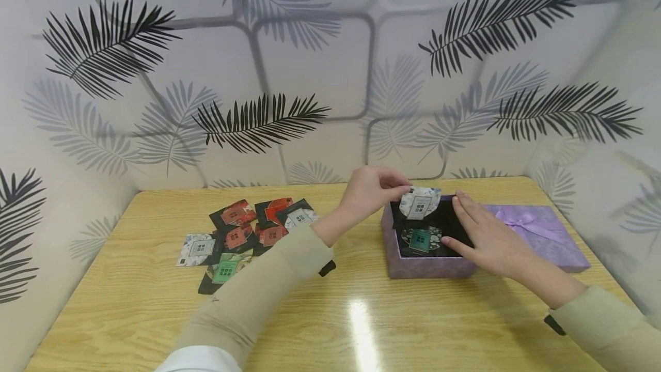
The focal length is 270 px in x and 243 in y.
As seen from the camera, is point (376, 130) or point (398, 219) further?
point (376, 130)

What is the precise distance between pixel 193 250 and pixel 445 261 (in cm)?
48.3

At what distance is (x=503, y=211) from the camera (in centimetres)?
55.6

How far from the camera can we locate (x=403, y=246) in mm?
543

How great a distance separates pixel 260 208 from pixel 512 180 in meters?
0.622

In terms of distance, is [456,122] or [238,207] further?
[238,207]

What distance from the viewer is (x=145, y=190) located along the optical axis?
676 mm

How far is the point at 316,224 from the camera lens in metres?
0.370

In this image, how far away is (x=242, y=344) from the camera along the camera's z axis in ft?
1.016

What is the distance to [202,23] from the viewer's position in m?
0.405

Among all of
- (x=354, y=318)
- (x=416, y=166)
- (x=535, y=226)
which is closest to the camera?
(x=354, y=318)

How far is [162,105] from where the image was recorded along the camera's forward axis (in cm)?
50.2

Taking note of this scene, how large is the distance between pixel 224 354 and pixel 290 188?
1.439 ft

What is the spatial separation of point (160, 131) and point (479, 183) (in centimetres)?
73.5

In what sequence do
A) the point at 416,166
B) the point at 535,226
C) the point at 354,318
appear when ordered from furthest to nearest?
1. the point at 416,166
2. the point at 535,226
3. the point at 354,318

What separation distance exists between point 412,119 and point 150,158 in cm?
58.0

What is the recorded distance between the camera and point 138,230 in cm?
59.8

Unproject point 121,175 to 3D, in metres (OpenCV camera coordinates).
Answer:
(-0.486, -0.028, 0.625)

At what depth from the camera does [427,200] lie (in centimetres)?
45.2

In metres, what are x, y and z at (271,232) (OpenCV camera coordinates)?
(-0.124, 0.109, 0.572)

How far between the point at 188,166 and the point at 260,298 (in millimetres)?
442

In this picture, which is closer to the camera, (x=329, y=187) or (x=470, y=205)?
(x=470, y=205)

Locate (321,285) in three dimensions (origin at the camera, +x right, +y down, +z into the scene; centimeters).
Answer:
(-1.4, 20.4, 49.7)
